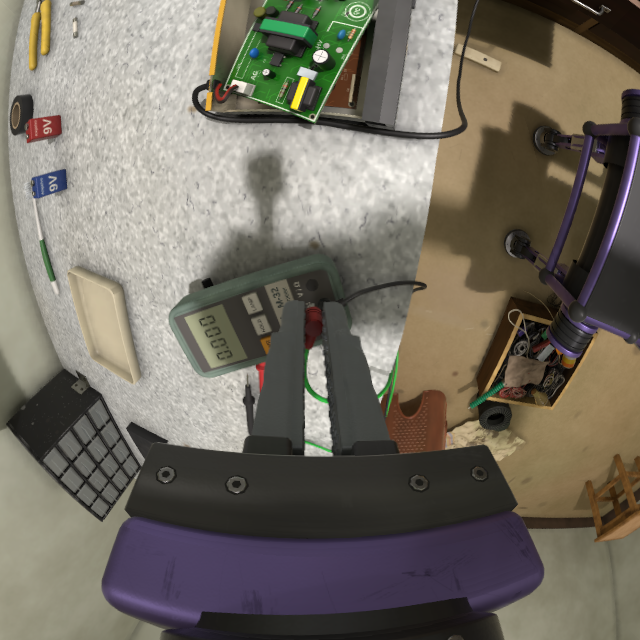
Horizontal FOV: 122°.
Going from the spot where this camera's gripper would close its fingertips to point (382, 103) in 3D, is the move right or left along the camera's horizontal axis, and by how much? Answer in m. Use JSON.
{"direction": "right", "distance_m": 0.036}

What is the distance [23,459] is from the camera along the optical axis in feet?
1.291

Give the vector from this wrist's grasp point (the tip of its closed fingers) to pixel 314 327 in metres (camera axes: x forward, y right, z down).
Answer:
(-0.014, 0.001, 0.007)

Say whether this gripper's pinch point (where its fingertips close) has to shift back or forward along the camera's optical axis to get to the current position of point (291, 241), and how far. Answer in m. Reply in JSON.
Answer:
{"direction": "forward", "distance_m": 0.053}

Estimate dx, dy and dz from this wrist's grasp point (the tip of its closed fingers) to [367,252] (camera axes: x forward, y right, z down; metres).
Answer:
(0.042, 0.038, -0.045)

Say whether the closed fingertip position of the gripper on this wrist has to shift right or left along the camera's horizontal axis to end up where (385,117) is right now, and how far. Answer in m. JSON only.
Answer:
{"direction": "right", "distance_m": 0.038}

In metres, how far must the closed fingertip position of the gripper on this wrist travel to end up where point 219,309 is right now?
0.074

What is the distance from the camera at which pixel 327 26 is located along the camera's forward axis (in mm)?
116

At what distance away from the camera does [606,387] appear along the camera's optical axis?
3.010 ft

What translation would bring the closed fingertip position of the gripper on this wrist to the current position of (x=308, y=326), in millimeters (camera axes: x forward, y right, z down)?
(-14, -2, 6)

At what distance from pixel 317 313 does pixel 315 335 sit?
0.040 ft

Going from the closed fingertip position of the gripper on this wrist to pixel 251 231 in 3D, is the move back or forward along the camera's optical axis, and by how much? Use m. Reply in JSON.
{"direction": "forward", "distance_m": 0.058}

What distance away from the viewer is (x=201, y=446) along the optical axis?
44.0 cm

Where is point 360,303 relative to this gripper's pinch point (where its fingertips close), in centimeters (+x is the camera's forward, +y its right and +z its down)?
(6.4, 3.5, -1.0)

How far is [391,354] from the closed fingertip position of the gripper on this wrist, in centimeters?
10.7

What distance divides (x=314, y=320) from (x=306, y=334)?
0.011 meters

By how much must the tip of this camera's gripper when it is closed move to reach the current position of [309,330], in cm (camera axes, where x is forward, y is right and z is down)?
(-1.3, -0.2, 0.8)

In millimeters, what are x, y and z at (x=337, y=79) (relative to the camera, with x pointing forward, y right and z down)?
(134, 10, -138)

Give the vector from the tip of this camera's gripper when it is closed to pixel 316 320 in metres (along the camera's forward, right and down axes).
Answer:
(-0.015, 0.002, 0.003)
